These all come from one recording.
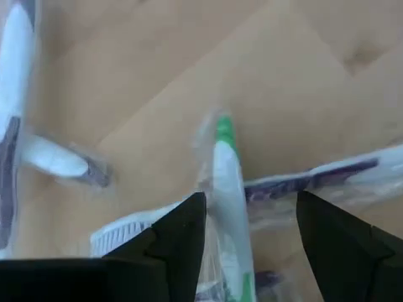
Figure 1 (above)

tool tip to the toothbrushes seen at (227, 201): 1.1 cm.
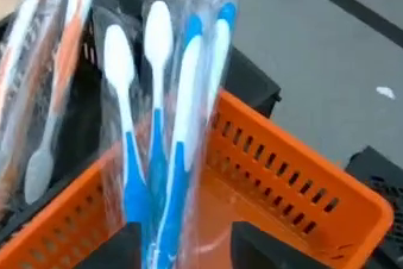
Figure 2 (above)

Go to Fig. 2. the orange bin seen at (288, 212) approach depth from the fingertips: 9.3 cm.
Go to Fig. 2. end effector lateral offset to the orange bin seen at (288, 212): Right by 6.6 cm.
